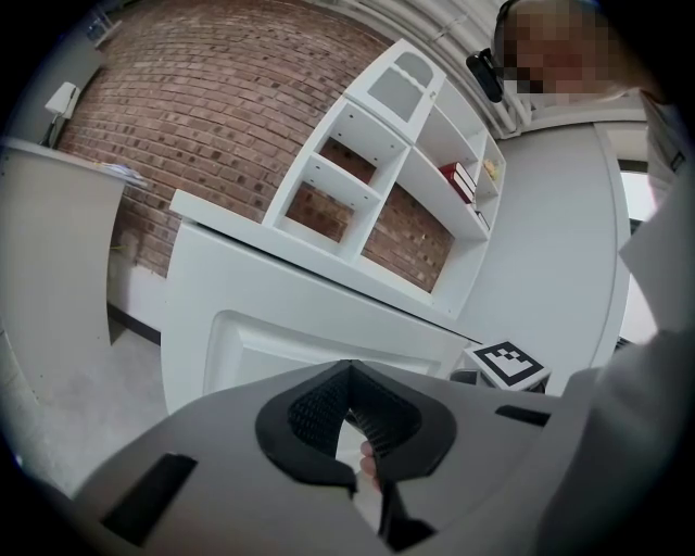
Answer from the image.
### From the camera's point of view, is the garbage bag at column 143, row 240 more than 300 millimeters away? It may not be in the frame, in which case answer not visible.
not visible

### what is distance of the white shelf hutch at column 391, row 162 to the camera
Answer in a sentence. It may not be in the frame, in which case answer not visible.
Along the camera's viewing axis, the white shelf hutch at column 391, row 162 is 563 millimeters out.

